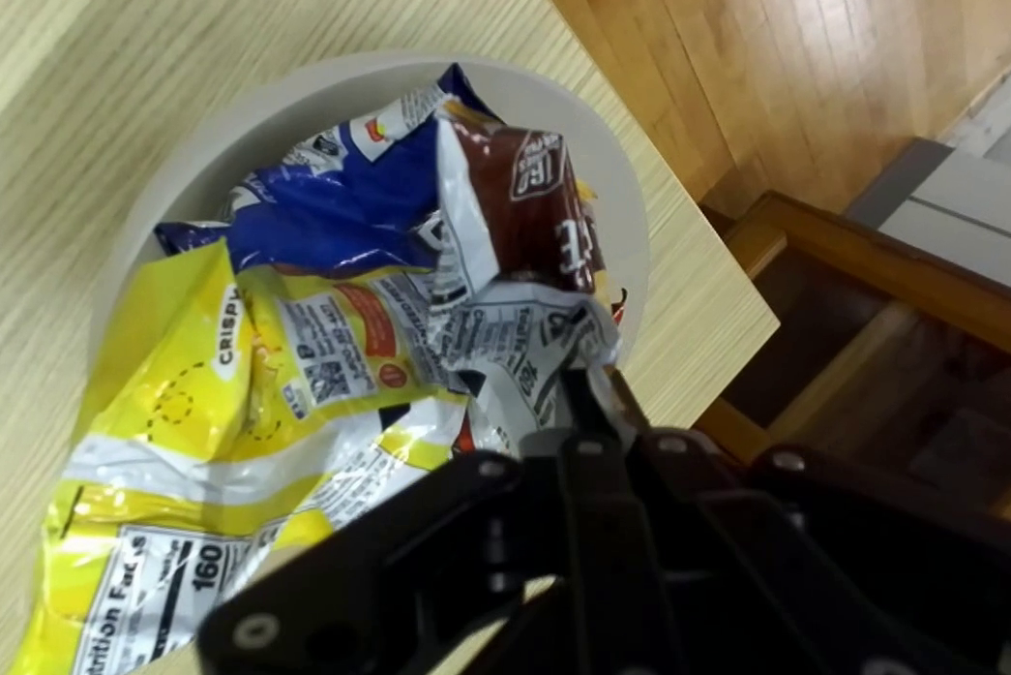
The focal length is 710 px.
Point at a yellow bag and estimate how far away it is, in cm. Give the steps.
Position in the image: (248, 442)
Edges: (104, 339), (261, 562)
Span in the image = √((261 - 104)² + (562 - 339)²) = 273 px
Actual span ≈ 6.7 cm
Distance = focal length · actual span / span in the image = 710 · 6.7 / 273 = 17.4 cm
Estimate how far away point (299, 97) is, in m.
0.20
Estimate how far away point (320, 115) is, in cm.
20.9
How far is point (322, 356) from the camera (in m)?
0.18
